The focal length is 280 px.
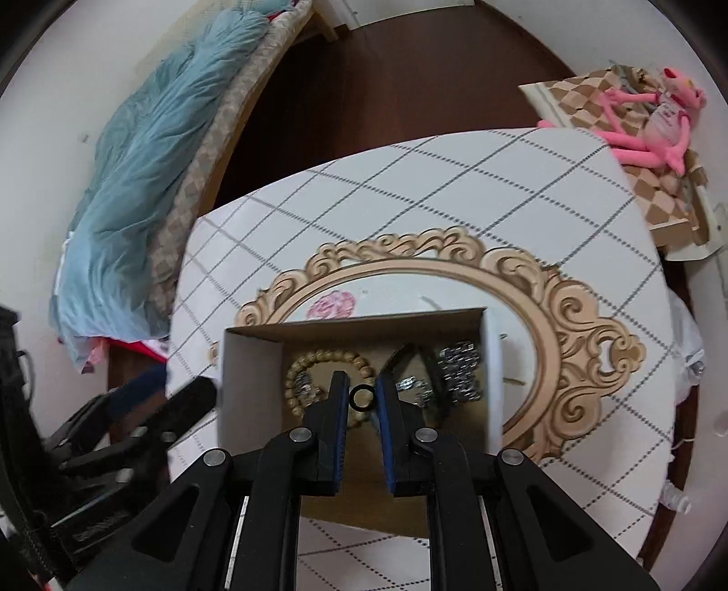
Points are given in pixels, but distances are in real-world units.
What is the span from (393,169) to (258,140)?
1.29m

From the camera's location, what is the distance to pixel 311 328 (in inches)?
6.84

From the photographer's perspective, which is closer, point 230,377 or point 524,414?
point 524,414

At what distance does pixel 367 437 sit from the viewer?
0.20m

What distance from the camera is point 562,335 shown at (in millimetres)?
160

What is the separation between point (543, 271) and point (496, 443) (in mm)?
135

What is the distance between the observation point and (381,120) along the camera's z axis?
87.7cm

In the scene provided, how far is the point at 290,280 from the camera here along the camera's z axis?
26.5cm

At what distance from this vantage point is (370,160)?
0.859 feet

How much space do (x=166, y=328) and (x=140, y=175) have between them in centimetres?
30.4

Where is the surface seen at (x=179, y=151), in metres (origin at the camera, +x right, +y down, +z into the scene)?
(-0.382, -0.332, 0.427)

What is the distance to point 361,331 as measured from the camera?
0.18 meters

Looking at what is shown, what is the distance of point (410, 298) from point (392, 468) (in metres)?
0.16

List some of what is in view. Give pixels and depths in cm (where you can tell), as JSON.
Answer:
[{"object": "open cardboard box", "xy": [248, 378], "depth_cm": 20.3}, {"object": "pink plush toy", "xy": [655, 127]}, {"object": "wooden bead bracelet", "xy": [314, 359]}, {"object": "table", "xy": [478, 191], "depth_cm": 20.9}, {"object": "black ring", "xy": [362, 397]}, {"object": "silver chain watch", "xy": [460, 368]}]

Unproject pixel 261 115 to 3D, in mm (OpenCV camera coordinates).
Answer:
(-570, -1101, 1244)

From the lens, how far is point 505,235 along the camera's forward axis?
0.631 feet

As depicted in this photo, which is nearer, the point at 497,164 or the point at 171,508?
the point at 171,508

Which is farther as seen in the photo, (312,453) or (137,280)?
(137,280)
